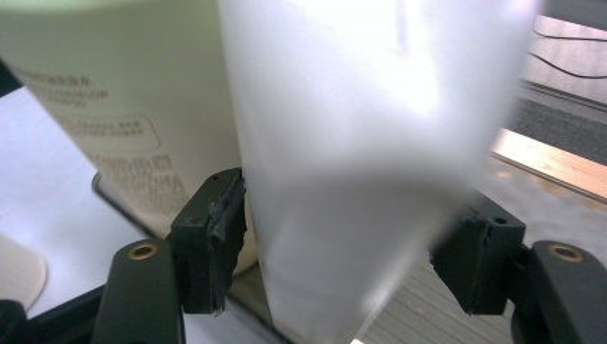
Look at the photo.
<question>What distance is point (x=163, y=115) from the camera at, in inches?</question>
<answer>3.8</answer>
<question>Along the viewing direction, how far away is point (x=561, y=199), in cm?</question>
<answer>18.0</answer>
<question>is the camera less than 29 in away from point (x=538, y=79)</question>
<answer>nope</answer>
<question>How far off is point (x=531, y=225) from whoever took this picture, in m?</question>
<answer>0.201</answer>
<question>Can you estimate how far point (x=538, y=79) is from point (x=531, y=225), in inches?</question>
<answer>62.9</answer>
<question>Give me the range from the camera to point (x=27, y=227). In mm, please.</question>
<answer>238</answer>
